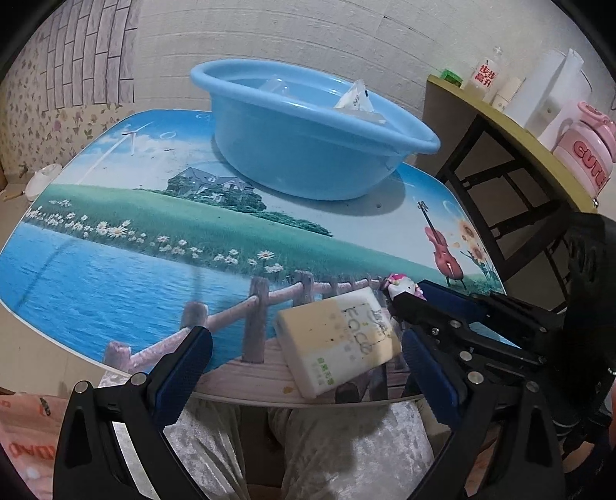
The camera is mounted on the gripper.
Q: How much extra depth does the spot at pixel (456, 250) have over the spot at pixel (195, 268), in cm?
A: 11.3 cm
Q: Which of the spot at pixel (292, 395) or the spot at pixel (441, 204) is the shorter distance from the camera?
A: The spot at pixel (292, 395)
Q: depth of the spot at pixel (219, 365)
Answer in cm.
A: 11.0 cm
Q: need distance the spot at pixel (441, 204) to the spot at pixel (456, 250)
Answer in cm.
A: 10.5 cm
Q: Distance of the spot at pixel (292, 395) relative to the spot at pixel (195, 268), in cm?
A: 9.7 cm
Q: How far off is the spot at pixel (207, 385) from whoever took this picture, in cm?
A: 10.2 cm
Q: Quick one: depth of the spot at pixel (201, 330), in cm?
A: 10.0 cm
